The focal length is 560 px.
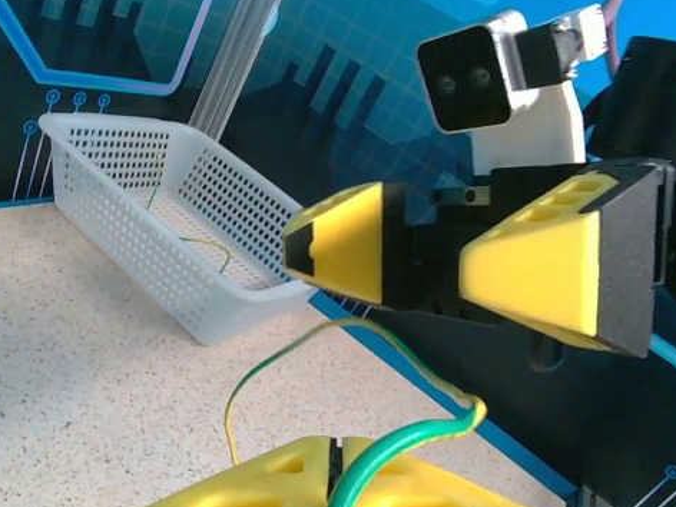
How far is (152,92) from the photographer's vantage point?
0.745m

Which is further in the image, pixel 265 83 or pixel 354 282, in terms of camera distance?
pixel 265 83

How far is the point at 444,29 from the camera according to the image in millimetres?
702

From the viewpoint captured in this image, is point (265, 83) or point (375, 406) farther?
point (265, 83)

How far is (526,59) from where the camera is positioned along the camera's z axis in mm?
221

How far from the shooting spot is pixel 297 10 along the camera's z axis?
0.777 metres

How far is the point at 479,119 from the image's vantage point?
237 mm

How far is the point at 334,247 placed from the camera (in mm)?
243

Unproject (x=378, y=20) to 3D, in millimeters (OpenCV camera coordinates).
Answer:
(53, -304, 734)

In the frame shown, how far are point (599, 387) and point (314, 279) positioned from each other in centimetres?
58.8

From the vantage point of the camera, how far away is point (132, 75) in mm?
701

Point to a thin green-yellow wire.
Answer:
(407, 438)

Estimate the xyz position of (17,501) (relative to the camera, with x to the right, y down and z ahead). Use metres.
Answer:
(-0.213, 0.165, 0.360)

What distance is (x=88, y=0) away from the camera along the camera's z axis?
0.588 meters

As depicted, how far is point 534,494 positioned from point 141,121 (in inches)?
26.67

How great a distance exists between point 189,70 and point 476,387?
59.2 cm

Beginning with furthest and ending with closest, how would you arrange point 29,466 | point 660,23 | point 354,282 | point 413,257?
point 660,23 > point 29,466 > point 413,257 > point 354,282

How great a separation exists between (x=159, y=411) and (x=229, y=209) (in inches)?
14.43
